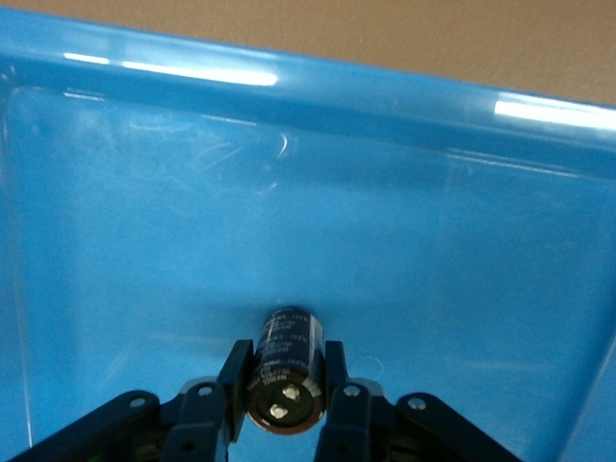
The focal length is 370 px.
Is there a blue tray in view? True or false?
true
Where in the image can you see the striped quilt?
I'd need a view that shows the striped quilt, and this one doesn't.
